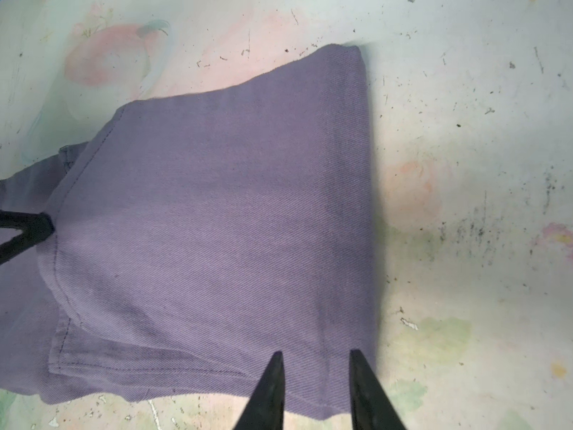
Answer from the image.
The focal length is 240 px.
Seen from the camera, the surface at <534, 172> lies at a depth of 14 cm.
From the lens, the surface at <202, 151> is about 23 cm away.
Between the surface at <202, 151> and the surface at <332, 303>, the distance is 17 cm.
Seen from the camera, the surface at <91, 247> lies further off than the surface at <332, 303> by about 6 cm.
distance from the surface at <385, 100> to the surface at <442, 285> is roughly 14 cm
The surface at <385, 100> appears at a camera distance of 18 cm.
Looking through the camera, the surface at <220, 86> is about 25 cm away.
